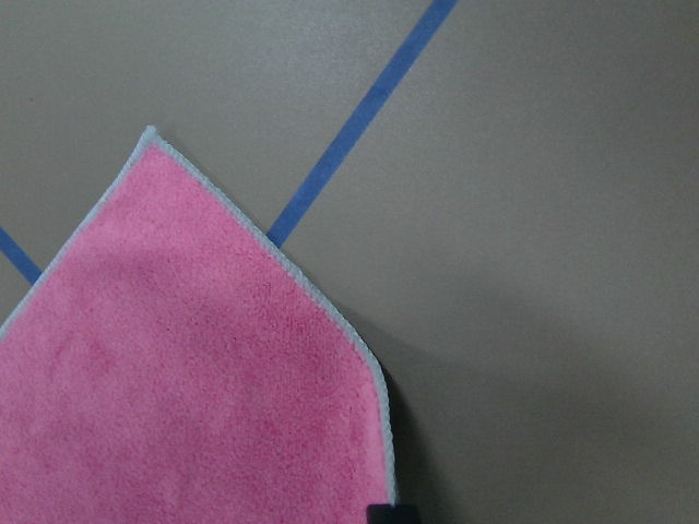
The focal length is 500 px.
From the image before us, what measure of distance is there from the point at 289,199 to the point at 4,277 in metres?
0.18

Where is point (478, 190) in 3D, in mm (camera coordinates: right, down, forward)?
(54, -29, 211)

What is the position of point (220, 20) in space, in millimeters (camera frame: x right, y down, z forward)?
(-68, -127, 266)

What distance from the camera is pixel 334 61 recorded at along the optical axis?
0.24 metres

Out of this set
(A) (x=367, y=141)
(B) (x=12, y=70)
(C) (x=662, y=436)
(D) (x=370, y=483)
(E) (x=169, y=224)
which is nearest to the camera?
(C) (x=662, y=436)

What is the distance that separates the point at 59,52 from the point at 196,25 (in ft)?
0.32

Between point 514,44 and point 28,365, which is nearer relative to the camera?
point 514,44

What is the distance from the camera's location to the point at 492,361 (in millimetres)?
201

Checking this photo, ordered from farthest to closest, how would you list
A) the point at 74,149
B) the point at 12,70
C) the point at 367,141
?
the point at 12,70 > the point at 74,149 > the point at 367,141

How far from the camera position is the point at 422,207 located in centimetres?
21.8

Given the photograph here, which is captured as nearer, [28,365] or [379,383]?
[379,383]

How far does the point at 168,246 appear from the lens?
0.833 ft

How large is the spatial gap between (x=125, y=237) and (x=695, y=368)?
0.26 metres

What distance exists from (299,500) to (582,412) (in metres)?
0.12

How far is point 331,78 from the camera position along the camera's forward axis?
9.45 inches

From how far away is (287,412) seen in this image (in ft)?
0.73

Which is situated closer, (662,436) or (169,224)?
(662,436)

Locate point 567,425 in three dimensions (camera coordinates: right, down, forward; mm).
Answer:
(82, 62, 189)

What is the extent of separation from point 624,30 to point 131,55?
247 mm

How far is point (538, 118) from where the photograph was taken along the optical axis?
207 millimetres

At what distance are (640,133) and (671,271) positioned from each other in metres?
0.05

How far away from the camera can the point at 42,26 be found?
0.31m

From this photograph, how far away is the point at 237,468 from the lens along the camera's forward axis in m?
0.22
